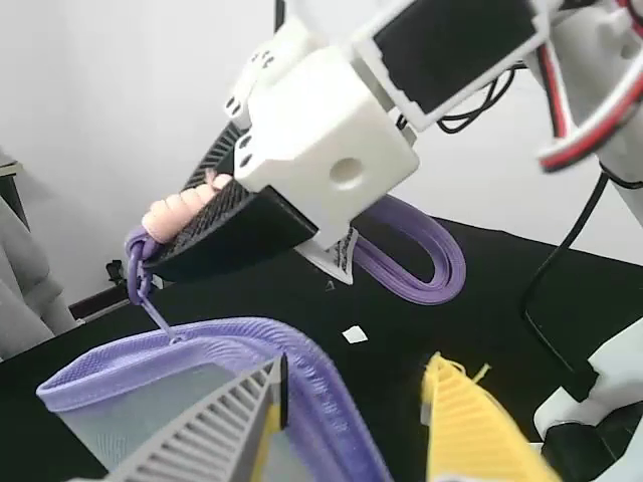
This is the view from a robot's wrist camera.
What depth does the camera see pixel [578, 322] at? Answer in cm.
Approximately 50.3 cm.

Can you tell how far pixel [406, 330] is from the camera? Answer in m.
Pixel [406, 330] sits about 0.507 m away.

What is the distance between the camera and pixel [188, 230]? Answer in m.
I'd estimate 0.175 m.

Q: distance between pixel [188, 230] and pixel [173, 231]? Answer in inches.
I'd say 0.4 in.

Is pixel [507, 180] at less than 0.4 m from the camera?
No.

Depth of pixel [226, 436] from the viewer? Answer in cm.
Pixel [226, 436] sits about 8.8 cm away.

